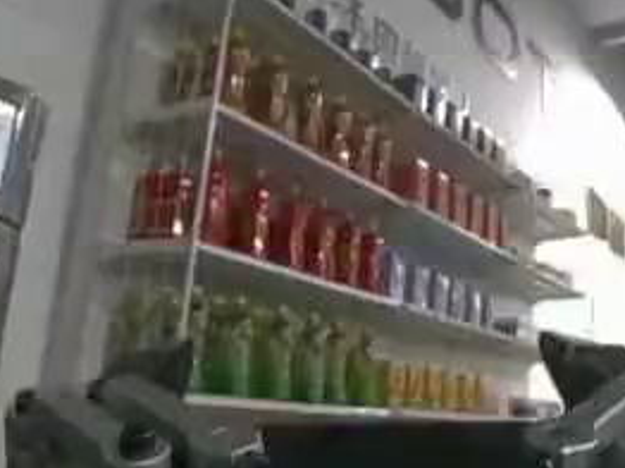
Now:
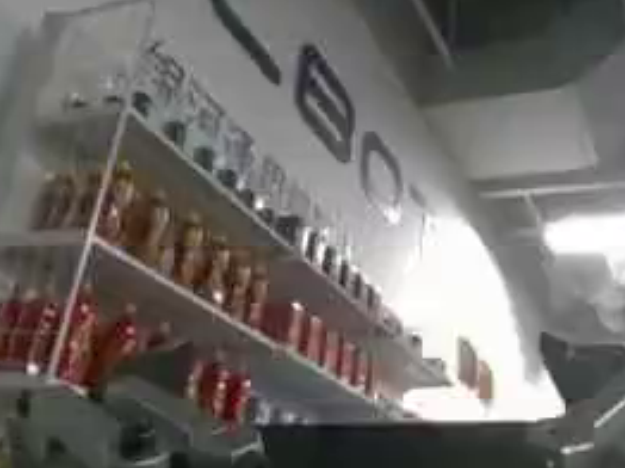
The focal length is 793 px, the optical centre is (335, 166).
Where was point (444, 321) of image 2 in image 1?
[571, 173]
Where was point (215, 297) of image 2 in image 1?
[342, 158]
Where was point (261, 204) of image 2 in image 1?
[377, 63]
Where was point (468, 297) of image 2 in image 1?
[594, 147]
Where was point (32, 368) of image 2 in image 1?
[178, 232]
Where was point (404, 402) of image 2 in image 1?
[536, 254]
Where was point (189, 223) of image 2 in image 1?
[308, 87]
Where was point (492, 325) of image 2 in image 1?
[620, 176]
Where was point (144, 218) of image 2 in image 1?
[264, 85]
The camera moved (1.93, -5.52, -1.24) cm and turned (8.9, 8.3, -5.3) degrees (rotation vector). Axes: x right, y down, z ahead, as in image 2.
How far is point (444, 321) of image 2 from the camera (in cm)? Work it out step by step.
Same point in image 1: (571, 173)
Lens distortion: small
With the camera's turn undone = (571, 173) rotated by (-8.9, -8.3, 5.3) degrees = (446, 312)
Disparity in y = 312 - 321 = -9 px, too small to triangulate
Depth ≈ 505.4 cm
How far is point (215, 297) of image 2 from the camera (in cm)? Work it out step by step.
Same point in image 1: (342, 158)
Lens distortion: small
With the camera's turn undone = (342, 158) rotated by (-8.9, -8.3, 5.3) degrees = (221, 278)
Disparity in y = 278 - 297 = -19 px
Pixels from centre = 278 - 166 = 112 px
Depth = (focal length × move down - pixels from centre × move ahead) / disparity = (793 × (-5.52) - 112 × (-1.24)) / (-19) = (-4377.36 - (-138.88)) / (-19) = -4238.48 / (-19) = 223.1 cm
